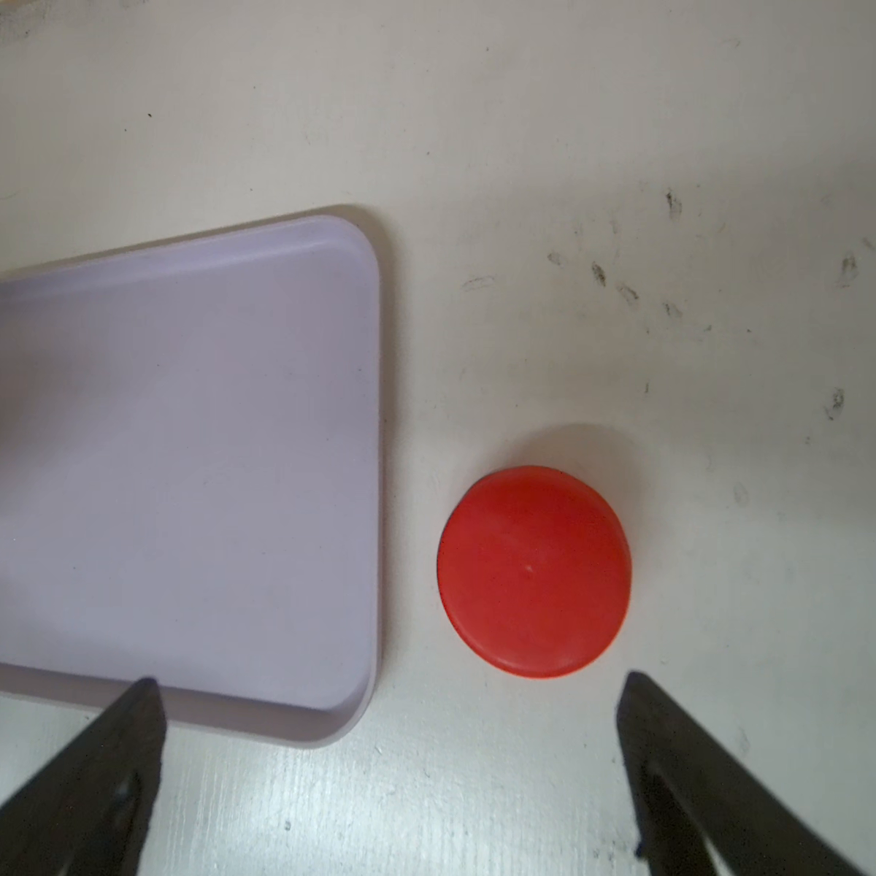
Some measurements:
fingertips → the lilac tray @ (144, 506)	204 mm
the red lid @ (534, 549) horizontal offset from tool tip	right 53 mm
sensor-to-red lid @ (534, 549) distance	170 mm
